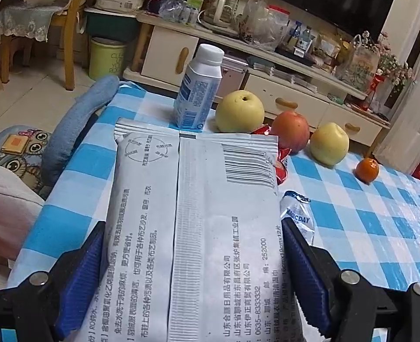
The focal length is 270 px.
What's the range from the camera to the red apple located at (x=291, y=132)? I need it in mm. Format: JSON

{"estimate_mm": 452}

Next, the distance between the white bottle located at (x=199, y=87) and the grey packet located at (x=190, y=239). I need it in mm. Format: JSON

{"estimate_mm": 322}

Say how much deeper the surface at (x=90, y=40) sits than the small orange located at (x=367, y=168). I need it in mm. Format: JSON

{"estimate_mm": 793}

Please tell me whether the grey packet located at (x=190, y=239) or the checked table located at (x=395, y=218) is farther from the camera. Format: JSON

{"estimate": "checked table"}

